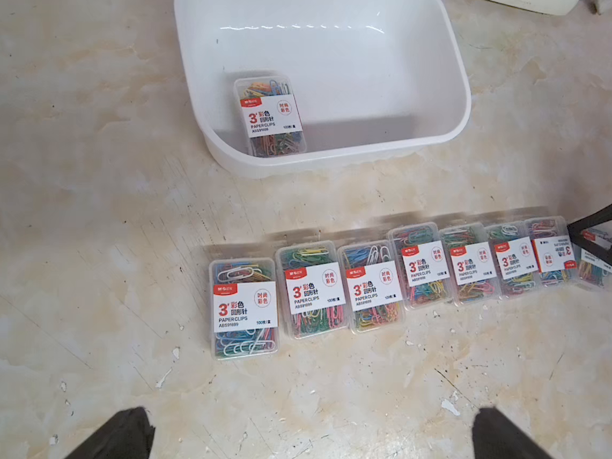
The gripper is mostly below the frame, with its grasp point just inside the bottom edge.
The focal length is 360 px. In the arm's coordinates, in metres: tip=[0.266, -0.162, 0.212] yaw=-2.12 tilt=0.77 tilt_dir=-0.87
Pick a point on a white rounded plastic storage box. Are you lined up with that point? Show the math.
White rounded plastic storage box: at (340, 24)
Spot straight below the gripper: (228, 364)
Gap right in the image ≈ 0.098 m
Gap up in the image ≈ 0.306 m
Image right, in the arm's axes = (cos(yaw), sin(yaw)) = (cos(-2.12), sin(-2.12)) = (-0.522, -0.853)
Image up, in the arm's axes = (-sin(yaw), cos(yaw)) = (0.853, -0.522)
Move = gap right · image right + gap up · image up = 0.098 · (-0.522, -0.853) + 0.306 · (0.853, -0.522) = (0.210, -0.243) m
Target = tip + move = (0.266, -0.162) + (0.210, -0.243) = (0.476, -0.405) m
Length of the move = √(0.210² + (-0.243)²) = 0.321 m
Lined up (within 0.02 m)? 0.321 ≥ 0.02, so no
